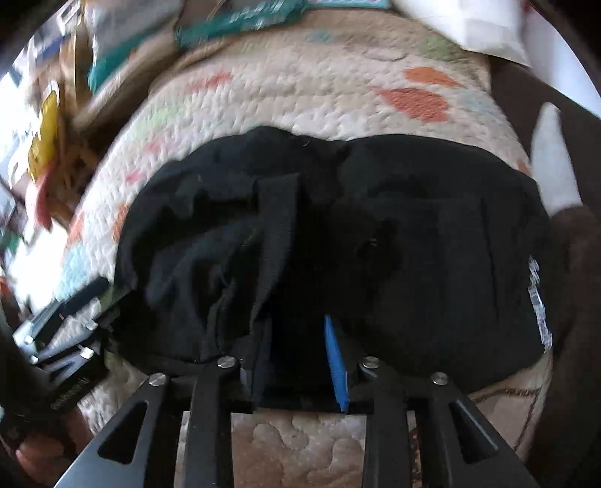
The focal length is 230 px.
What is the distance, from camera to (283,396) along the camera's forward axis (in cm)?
11.2

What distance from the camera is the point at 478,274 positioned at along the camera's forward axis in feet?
0.387

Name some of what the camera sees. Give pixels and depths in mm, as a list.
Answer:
- pants [338, 233]: 131 mm

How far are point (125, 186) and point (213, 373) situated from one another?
0.881ft

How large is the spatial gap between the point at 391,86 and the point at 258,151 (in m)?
0.226

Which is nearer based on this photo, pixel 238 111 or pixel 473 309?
pixel 473 309

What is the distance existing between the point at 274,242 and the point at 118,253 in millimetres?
132

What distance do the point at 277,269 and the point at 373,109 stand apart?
222 mm

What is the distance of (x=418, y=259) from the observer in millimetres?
126

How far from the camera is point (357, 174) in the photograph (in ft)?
0.498

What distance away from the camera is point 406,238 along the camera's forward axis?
0.428 feet

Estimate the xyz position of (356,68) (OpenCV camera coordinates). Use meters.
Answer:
(0.089, -0.283, 0.250)

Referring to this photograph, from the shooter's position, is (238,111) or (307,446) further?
(238,111)

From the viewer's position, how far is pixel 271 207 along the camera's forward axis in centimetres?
12.7

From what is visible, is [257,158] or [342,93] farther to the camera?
[342,93]

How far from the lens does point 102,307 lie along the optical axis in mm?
127

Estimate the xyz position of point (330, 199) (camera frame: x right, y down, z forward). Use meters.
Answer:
(0.021, -0.037, 0.143)

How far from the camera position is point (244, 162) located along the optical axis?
0.488 feet
